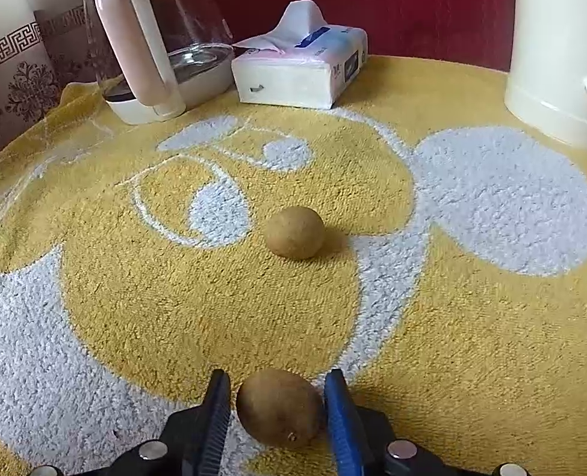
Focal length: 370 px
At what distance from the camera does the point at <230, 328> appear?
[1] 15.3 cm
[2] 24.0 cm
1
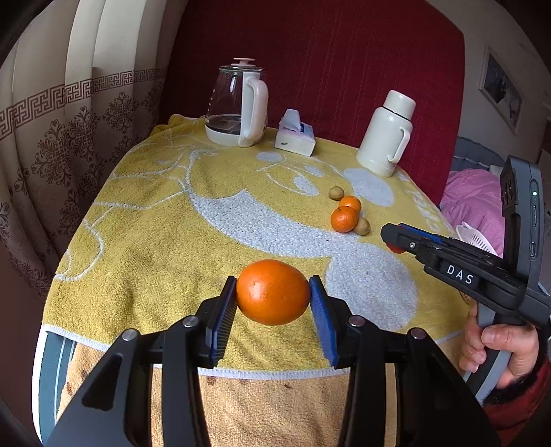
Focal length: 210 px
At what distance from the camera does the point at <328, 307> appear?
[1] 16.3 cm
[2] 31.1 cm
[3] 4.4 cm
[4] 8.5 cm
4
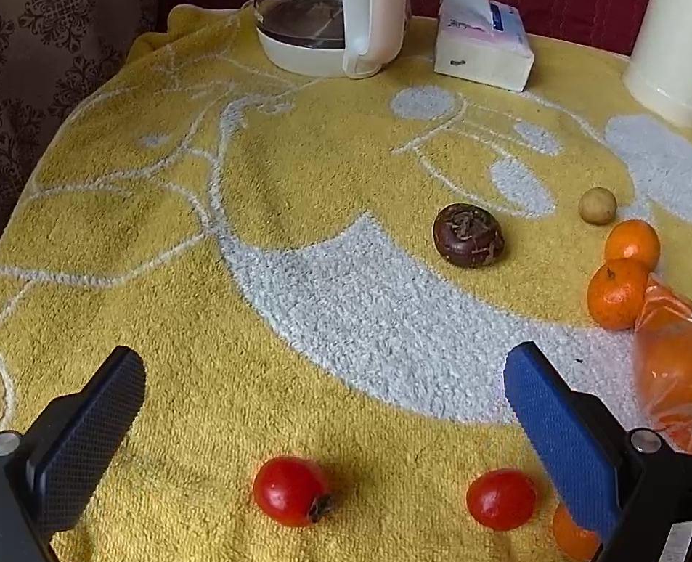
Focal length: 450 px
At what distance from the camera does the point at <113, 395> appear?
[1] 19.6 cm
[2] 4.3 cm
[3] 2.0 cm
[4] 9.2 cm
4
